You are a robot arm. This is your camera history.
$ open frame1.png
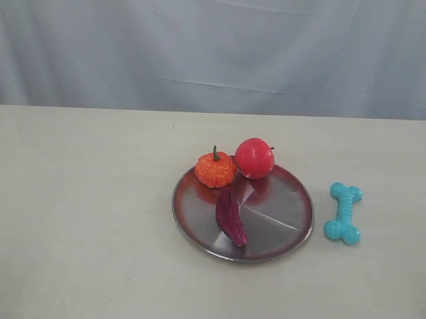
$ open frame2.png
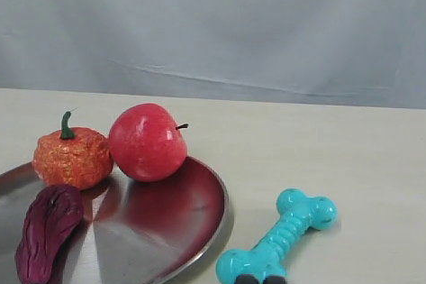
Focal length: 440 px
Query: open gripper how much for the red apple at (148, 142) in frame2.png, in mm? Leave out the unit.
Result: 80
